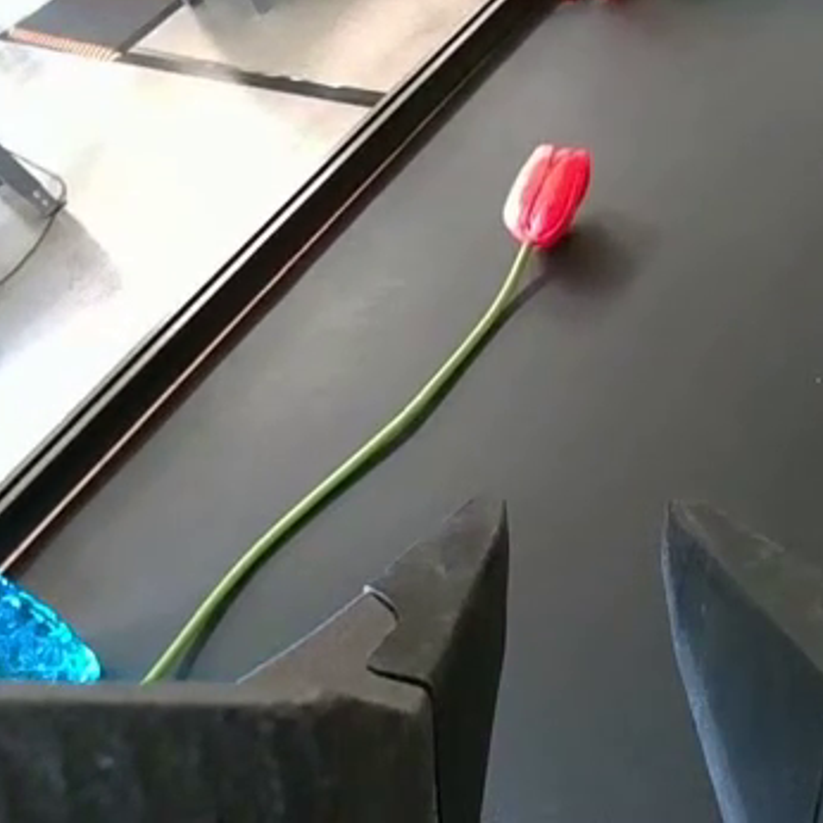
need width of the red tulip at pixel <548, 193>
Options: 60 mm | 15 mm | 30 mm
=> 30 mm
Looking at this picture, how long is the red tulip at pixel <548, 193>?
Options: 81 mm | 45 mm | 145 mm
=> 45 mm
So how far away from us is the red tulip at pixel <548, 193> in this picture?
Options: 200 mm | 340 mm | 578 mm | 984 mm
=> 340 mm
